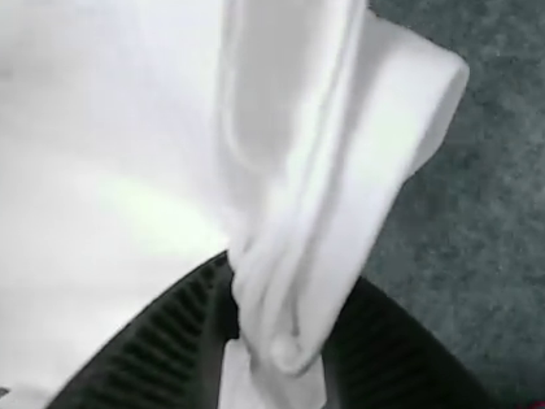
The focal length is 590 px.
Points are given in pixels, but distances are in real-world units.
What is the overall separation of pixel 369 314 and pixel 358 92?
0.138ft

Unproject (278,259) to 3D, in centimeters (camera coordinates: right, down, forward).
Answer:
(0.1, 1.1, 12.1)

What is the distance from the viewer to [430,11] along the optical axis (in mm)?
217

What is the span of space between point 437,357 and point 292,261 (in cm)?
3.5

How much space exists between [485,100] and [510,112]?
1.1cm

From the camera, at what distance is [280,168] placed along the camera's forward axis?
12.2 cm

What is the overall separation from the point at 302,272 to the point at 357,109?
0.113 ft

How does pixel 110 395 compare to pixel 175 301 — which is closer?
pixel 110 395

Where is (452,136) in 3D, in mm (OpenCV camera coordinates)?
(72, -27, 232)

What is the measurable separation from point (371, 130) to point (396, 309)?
0.035m

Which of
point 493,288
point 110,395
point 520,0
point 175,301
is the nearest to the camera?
point 110,395

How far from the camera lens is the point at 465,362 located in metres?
0.264

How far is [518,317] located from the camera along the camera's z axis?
0.836 ft

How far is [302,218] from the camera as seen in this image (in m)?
0.118

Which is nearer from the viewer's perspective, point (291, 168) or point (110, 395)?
point (110, 395)

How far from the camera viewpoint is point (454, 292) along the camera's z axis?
0.253 meters

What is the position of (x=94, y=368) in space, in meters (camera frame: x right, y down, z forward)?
(-0.028, 0.026, 0.098)

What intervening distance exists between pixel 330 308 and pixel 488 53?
0.490 ft

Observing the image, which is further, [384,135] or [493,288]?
[493,288]

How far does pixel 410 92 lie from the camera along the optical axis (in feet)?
0.360

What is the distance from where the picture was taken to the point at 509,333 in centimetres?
25.8

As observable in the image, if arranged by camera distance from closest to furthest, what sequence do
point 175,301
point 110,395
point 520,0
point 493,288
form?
point 110,395 < point 175,301 < point 520,0 < point 493,288

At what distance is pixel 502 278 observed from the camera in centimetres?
24.9
